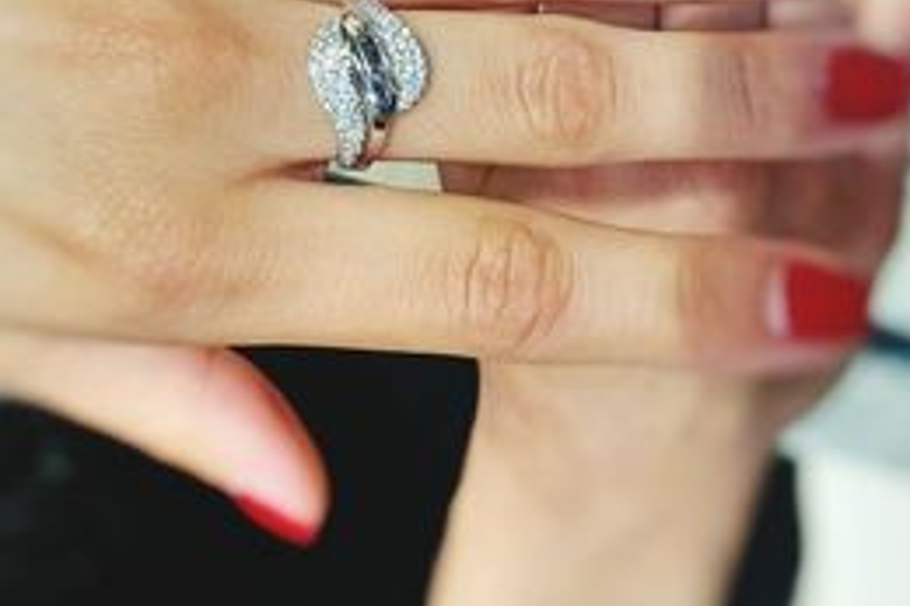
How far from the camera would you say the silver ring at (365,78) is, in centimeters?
The silver ring at (365,78) has a depth from the camera of 30 cm.
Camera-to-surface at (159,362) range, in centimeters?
The camera's distance to the surface at (159,362) comes out to 31 cm.
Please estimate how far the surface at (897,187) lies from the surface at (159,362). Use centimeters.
The 3D distance between the surface at (897,187) and the surface at (159,362) comes to 11 cm.
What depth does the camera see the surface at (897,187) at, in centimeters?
The estimated depth of the surface at (897,187) from the camera is 34 cm.
